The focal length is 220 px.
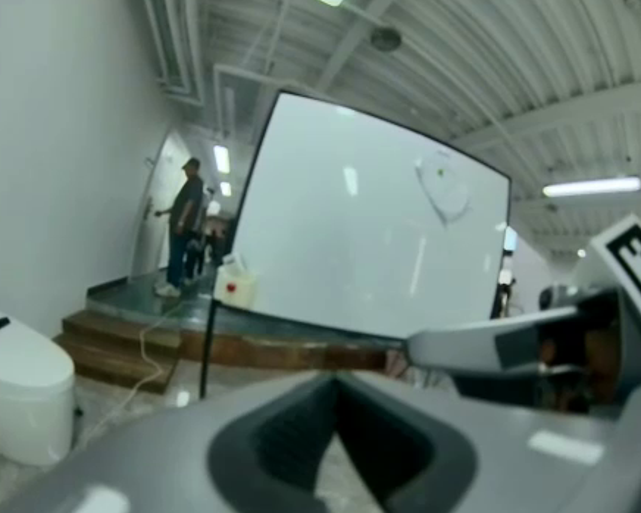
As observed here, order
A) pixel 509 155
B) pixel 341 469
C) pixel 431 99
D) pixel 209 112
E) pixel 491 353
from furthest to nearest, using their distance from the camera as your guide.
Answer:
pixel 209 112 > pixel 509 155 > pixel 431 99 > pixel 341 469 > pixel 491 353

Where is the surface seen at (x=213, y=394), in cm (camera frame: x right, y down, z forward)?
(-76.6, 97.1, 133.8)

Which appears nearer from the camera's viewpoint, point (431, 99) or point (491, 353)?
point (491, 353)

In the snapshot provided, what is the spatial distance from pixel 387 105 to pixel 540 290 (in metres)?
5.533

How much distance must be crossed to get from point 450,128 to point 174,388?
11.803 ft

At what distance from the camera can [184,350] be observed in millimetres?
1633

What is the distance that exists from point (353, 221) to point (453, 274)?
0.492 m

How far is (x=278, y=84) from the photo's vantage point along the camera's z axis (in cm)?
179.1

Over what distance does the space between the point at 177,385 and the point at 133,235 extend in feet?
6.477

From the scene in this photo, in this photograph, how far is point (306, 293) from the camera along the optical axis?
79.5 cm

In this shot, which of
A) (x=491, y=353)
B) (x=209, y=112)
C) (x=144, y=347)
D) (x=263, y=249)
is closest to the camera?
(x=491, y=353)

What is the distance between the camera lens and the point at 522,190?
8.629 feet

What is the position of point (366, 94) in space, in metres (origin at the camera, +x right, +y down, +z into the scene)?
(0.469, -1.721, 2.025)

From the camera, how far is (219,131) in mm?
3013

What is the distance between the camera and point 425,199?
0.844 m

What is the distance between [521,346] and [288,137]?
2.982ft

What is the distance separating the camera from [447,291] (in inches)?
33.39

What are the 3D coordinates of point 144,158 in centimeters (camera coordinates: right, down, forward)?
(-200.4, -112.5, 206.2)

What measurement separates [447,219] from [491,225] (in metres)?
0.269

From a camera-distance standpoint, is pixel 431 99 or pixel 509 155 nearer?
pixel 431 99

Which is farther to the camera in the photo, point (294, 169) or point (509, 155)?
point (509, 155)

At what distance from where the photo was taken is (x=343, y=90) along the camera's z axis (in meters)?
2.042

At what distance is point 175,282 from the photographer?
249.4cm
